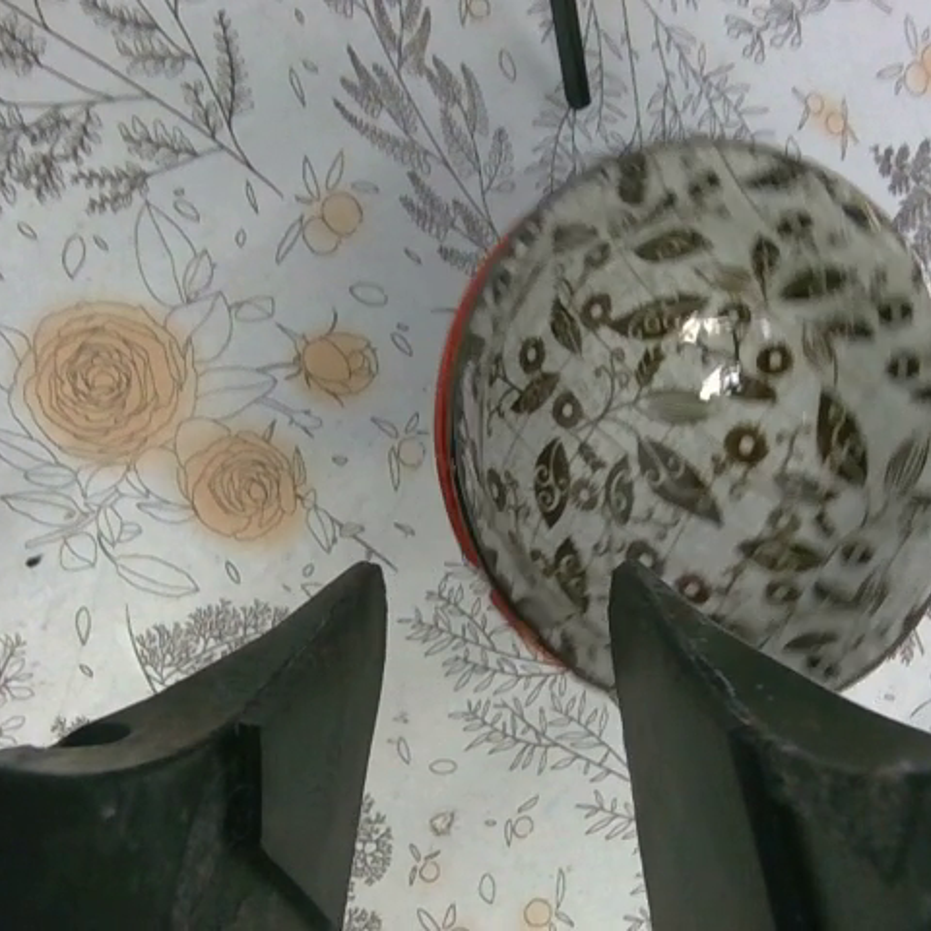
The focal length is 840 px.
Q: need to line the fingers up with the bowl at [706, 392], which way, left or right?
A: Right.
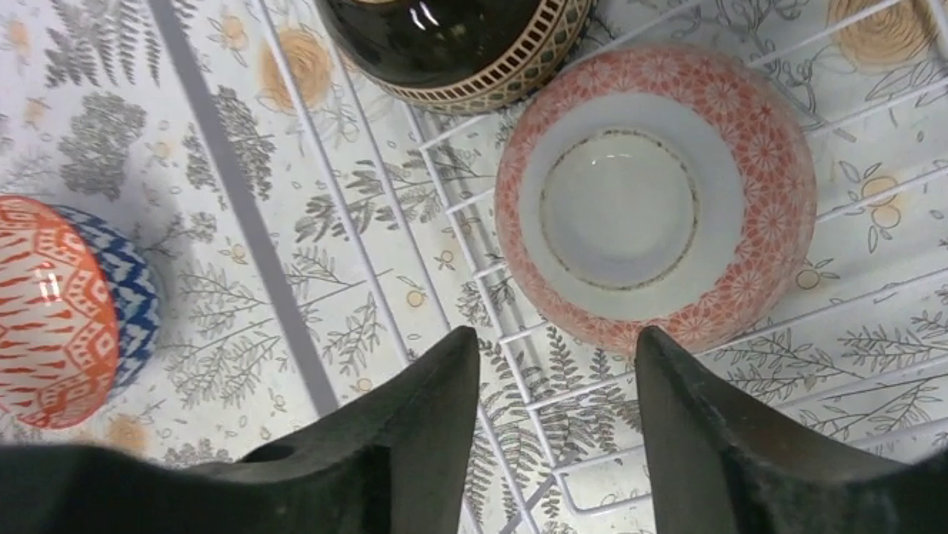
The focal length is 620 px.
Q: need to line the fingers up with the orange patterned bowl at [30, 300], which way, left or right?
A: Left.
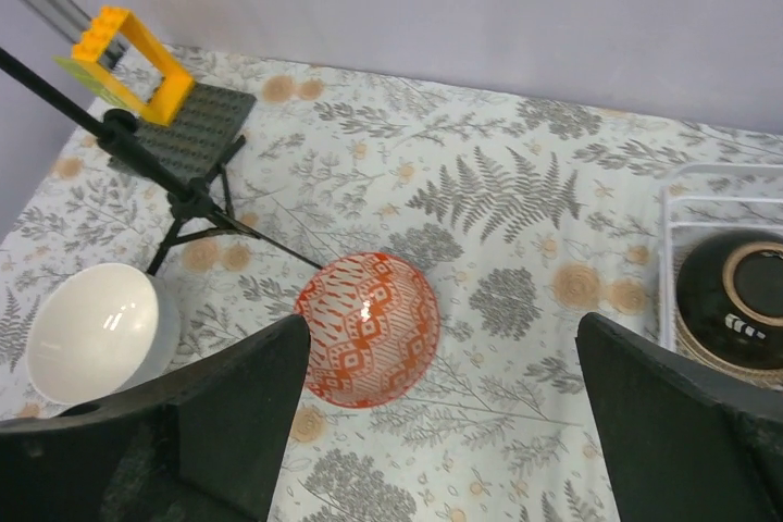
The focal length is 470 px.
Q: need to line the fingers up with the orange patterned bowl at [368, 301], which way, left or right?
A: Left.
